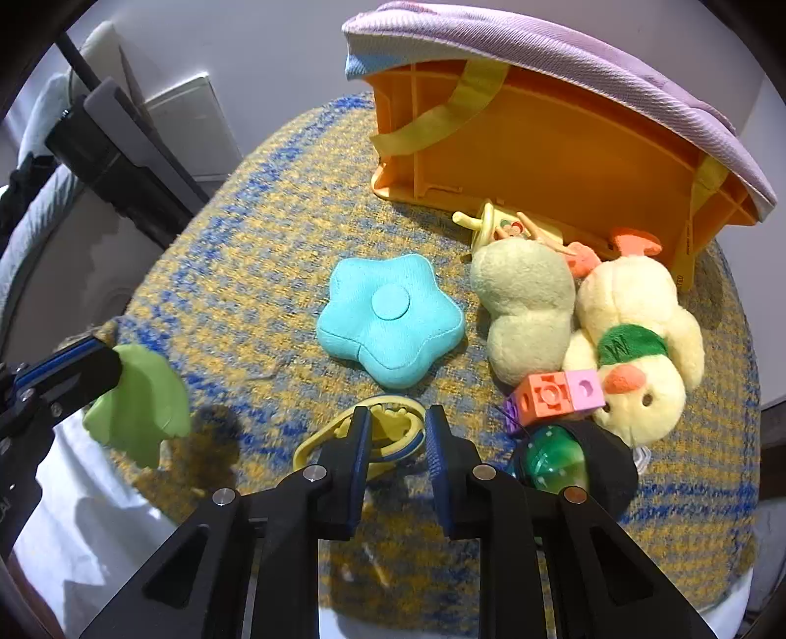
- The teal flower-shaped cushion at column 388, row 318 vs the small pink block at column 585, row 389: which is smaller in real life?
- the small pink block
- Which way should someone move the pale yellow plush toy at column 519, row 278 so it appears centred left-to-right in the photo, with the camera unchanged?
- left
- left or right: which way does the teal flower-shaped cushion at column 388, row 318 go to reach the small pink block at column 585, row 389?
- right
